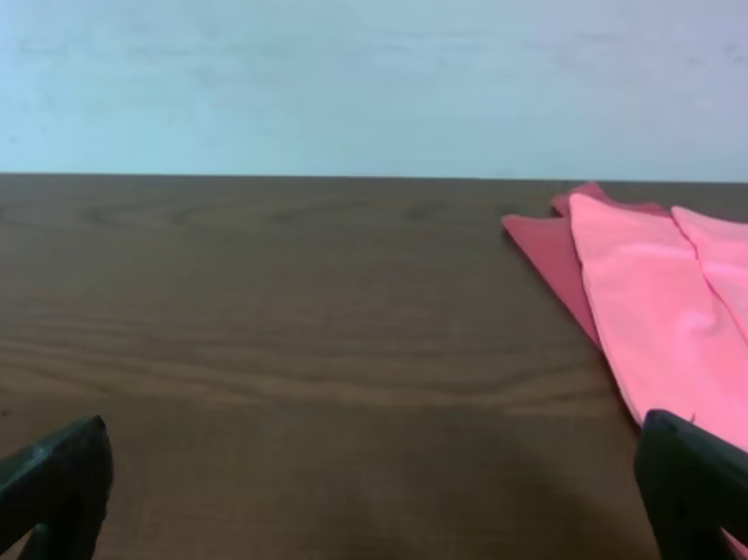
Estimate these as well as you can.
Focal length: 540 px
How far should you strafe to line up with the pink shirts at pixel <687, 331>?
Answer: right by 8.3 inches
What's the approach distance from the fingertips to the pink shirts at pixel <687, 331>?
Answer: 9.2 inches
